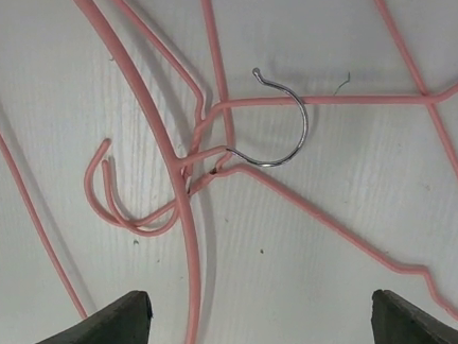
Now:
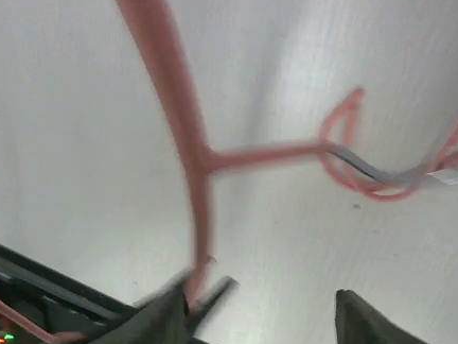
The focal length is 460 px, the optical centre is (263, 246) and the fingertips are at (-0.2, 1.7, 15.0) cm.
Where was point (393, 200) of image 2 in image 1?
[163, 230]
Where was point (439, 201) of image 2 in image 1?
[198, 223]
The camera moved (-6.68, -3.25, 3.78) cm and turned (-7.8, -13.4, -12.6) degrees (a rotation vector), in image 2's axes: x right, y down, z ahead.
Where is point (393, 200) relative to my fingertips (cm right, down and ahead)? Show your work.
Same point in image 1: (163, 230)
Lens distortion: small
Without the rotation = (163, 230) rotated by (7.8, 13.4, 12.6) degrees = (283, 158)
Disparity in x = 283 - 393 = -110 px
Pixels from centre = 283 - 263 = 20 px
Depth = (focal length * move right - pixels from centre * move ahead) / disparity = (460 * (-6.68) - 20 * 3.78) / (-110) = (-3072.8 - 75.6) / (-110) = -3148.4 / (-110) = 28.6 cm
Right of the camera = (x - centre x) * depth / focal length = (393 - 263) * 28.6 / 460 = 8.1 cm
Down from the camera = (y - centre y) * depth / focal length = (200 - 246) * 28.6 / 460 = -2.9 cm
From the fingertips = (right, down, depth) - fingertips = (8.1, -2.9, 28.6) - (-0.2, 1.7, 15.0) = (8.3, -4.6, 13.6) cm
Would closing now pinch that exact spot? no
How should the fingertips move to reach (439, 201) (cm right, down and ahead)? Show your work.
Same point in image 1: (198, 223)
Lens distortion: small
Without the rotation = (198, 223) rotated by (7.8, 13.4, 12.6) degrees = (319, 158)
Disparity in x = 319 - 439 = -120 px
Pixels from centre = 319 - 263 = 56 px
Depth = (focal length * move right - pixels from centre * move ahead) / disparity = (460 * (-6.68) - 56 * 3.78) / (-120) = (-3072.8 - 211.68) / (-120) = -3284.48 / (-120) = 27.4 cm
Right of the camera = (x - centre x) * depth / focal length = (439 - 263) * 27.4 / 460 = 10.5 cm
Down from the camera = (y - centre y) * depth / focal length = (201 - 246) * 27.4 / 460 = -2.7 cm
From the fingertips = (right, down, depth) - fingertips = (10.5, -2.7, 27.4) - (-0.2, 1.7, 15.0) = (10.7, -4.4, 12.4) cm
Would closing now pinch that exact spot? no
